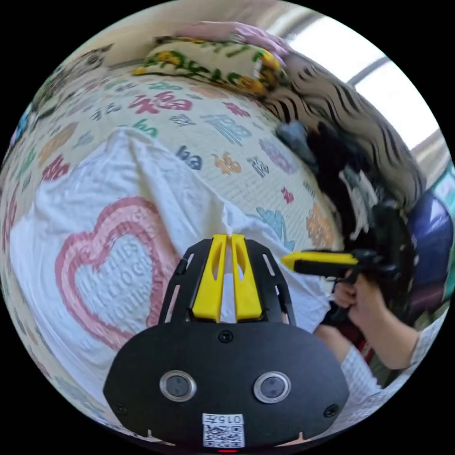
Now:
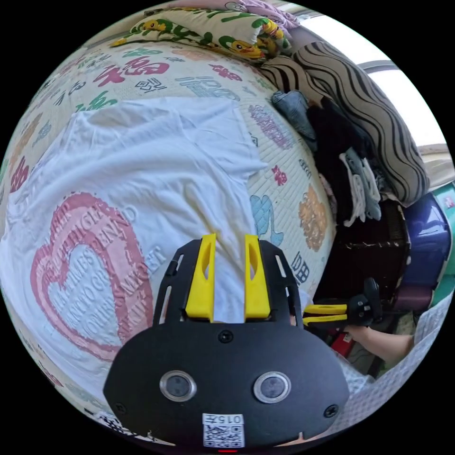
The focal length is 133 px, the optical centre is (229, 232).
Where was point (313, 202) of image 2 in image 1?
[319, 217]
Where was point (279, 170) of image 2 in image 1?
[287, 191]
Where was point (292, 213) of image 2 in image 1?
[300, 226]
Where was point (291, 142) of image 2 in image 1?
[295, 168]
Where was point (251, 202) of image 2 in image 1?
[267, 215]
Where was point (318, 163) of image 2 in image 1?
[320, 184]
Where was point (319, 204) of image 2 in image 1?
[324, 219]
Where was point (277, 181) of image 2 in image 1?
[286, 200]
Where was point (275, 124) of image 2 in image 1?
[281, 153]
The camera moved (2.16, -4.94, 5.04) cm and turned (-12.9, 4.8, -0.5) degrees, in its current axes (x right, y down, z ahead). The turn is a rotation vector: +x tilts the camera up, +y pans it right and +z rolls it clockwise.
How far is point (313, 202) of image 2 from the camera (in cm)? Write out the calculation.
Match in image 1: (319, 217)
Lens distortion: too large to triangulate
Depth: about 36.0 cm
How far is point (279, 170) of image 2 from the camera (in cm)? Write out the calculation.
Match in image 1: (287, 191)
Lens distortion: too large to triangulate
Depth: about 28.5 cm
